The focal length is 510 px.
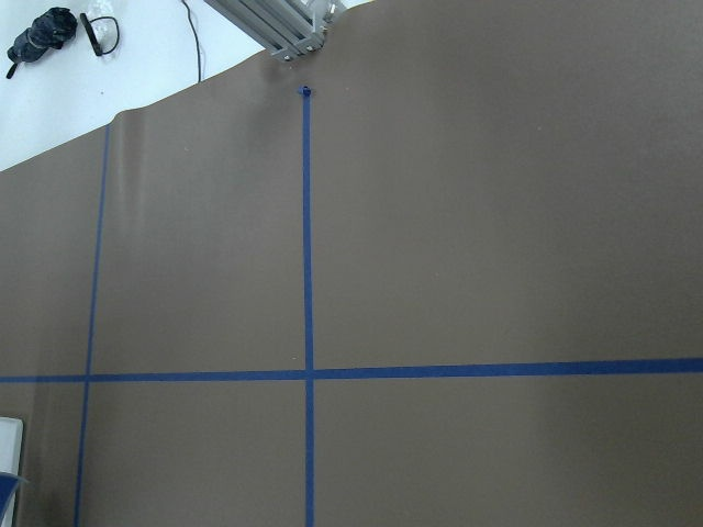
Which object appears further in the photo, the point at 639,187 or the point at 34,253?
the point at 34,253

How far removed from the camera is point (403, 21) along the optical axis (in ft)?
1.770

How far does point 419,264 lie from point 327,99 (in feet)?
0.750

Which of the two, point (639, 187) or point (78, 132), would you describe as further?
point (78, 132)

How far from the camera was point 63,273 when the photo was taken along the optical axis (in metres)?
0.818

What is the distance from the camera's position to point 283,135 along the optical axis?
60.6 centimetres

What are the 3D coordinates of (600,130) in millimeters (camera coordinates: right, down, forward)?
(203, -108, 416)

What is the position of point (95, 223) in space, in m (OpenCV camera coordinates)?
(-0.402, -0.060, 0.793)

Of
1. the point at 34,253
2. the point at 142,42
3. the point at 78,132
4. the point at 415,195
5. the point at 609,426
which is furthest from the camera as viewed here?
the point at 78,132

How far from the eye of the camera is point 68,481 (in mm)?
721

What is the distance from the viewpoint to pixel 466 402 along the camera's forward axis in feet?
1.440

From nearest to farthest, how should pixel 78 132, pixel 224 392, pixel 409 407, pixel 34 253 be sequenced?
pixel 409 407 → pixel 224 392 → pixel 34 253 → pixel 78 132

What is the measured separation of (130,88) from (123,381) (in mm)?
606

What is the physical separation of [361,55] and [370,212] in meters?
0.182

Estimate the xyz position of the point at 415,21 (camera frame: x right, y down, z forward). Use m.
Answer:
(0.066, -0.252, 0.532)

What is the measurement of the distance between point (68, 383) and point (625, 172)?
0.778 m

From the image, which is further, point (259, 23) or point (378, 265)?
point (259, 23)

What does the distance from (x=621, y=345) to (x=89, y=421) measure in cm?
68.5

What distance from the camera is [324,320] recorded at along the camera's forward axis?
1.744ft

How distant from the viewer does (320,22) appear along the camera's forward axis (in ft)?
1.897

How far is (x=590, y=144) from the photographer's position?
1.373 ft

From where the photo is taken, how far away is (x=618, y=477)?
37.0 centimetres

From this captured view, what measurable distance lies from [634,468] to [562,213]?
0.200 meters
